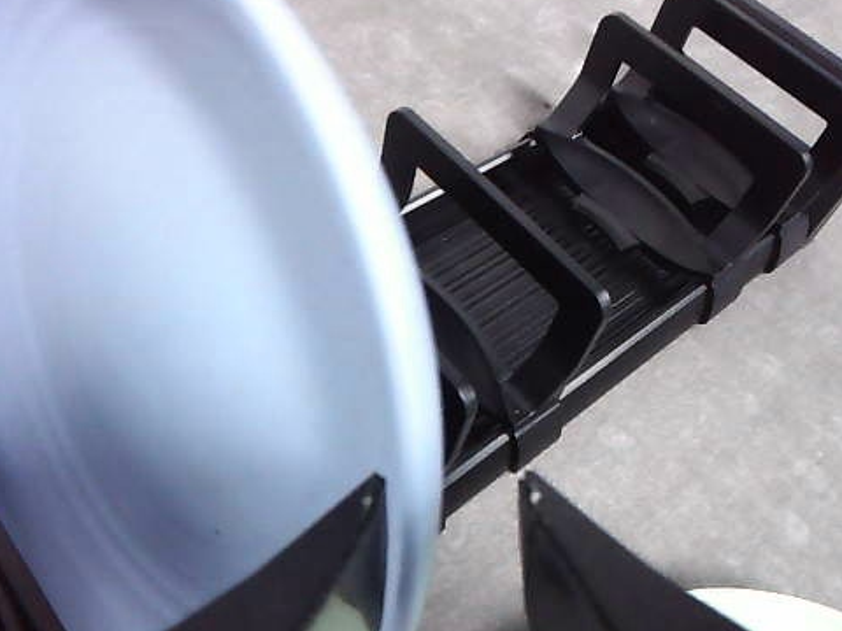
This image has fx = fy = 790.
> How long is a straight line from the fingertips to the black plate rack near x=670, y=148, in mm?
269
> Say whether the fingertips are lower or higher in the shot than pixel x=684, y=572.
higher
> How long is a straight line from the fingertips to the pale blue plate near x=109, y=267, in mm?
116
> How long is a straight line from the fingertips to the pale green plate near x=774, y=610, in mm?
165
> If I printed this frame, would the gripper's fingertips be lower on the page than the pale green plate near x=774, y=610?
no
